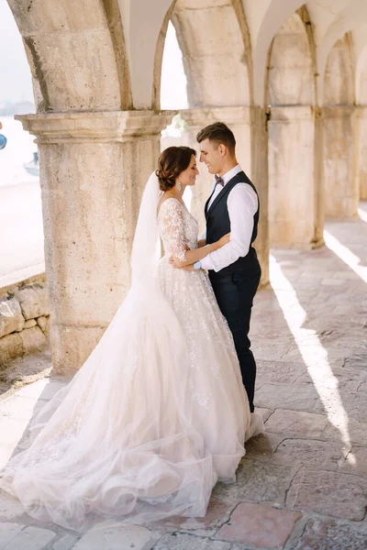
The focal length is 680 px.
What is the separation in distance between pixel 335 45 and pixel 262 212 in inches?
207

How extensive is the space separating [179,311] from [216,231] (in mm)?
468

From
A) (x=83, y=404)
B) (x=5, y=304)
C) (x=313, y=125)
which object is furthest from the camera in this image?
(x=313, y=125)

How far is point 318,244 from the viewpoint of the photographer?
9.62m

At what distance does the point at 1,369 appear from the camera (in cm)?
554

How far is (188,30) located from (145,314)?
13.7ft

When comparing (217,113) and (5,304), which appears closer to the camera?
(5,304)

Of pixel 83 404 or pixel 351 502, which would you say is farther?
pixel 83 404

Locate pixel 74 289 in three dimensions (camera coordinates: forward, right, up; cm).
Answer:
(489, -78, -10)

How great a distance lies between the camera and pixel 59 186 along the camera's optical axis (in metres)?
4.73

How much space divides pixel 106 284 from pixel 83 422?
1581mm

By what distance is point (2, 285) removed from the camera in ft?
19.2

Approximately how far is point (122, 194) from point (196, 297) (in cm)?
139

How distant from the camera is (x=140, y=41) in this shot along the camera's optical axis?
4.59 m

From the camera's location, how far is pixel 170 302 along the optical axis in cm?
342

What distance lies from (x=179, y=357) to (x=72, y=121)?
1.96 m

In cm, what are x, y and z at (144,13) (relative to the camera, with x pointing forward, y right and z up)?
(452, -26, 174)

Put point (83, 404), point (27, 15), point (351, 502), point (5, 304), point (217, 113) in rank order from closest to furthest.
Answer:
point (351, 502) < point (83, 404) < point (27, 15) < point (5, 304) < point (217, 113)

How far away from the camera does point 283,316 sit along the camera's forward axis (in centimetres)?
628

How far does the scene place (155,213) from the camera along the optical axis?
3.45 metres

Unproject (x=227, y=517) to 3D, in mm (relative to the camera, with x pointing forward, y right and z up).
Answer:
(2869, 188, -1024)

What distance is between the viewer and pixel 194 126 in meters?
7.17

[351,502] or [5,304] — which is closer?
[351,502]
